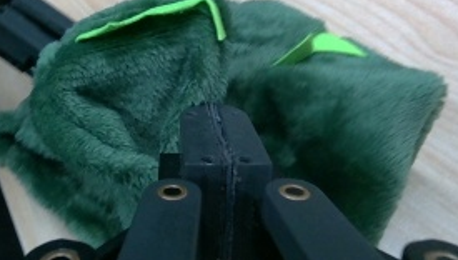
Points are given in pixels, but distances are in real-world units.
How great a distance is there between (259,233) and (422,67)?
0.150m

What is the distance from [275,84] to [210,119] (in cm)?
5.1

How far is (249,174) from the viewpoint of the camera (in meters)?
0.080

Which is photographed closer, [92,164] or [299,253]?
[299,253]

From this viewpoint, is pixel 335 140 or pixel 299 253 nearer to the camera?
pixel 299 253

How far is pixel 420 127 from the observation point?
0.134 metres

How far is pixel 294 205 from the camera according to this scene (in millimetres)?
68

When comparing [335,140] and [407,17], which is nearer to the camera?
[335,140]

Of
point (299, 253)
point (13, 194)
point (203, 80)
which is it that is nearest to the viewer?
point (299, 253)

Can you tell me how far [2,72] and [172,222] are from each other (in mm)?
267

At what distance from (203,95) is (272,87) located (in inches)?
1.43

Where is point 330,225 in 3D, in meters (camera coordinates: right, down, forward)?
(0.016, 0.016, 0.063)

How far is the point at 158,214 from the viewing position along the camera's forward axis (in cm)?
6.3

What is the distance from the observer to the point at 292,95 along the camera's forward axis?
140mm

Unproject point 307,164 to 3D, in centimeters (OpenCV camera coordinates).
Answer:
(2.5, 1.1, 12.5)

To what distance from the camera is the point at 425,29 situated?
20.1 centimetres

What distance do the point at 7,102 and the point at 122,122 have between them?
0.546 feet

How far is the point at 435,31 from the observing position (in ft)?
0.653

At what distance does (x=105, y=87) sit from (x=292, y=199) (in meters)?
0.092

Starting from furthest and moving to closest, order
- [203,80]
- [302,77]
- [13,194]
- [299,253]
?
[13,194], [302,77], [203,80], [299,253]

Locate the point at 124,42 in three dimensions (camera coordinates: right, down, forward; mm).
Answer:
(-36, -30, 121)

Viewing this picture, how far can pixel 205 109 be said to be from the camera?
0.109 meters

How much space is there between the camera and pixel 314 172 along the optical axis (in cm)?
12.4
